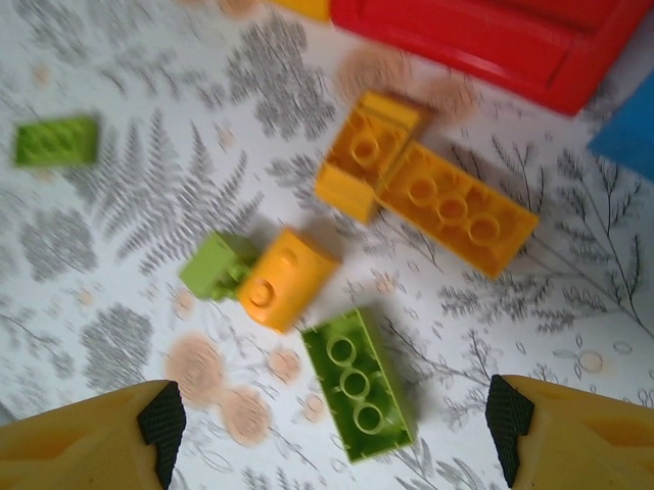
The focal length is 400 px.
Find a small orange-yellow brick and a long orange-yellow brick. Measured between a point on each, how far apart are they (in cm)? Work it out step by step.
Small orange-yellow brick: pixel (286, 277), depth ≈ 18.8 cm
Long orange-yellow brick: pixel (455, 212), depth ≈ 17.6 cm
Gap in the image plane ≈ 8.1 cm
Depth gap = 18.8 − 17.6 = 1.2 cm
Distance = √(gap in the image plane² + depth gap²) = √(8.1² + 1.2²) = 8.2 cm
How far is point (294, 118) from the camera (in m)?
0.226
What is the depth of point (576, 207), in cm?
17.9
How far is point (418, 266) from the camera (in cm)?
19.8
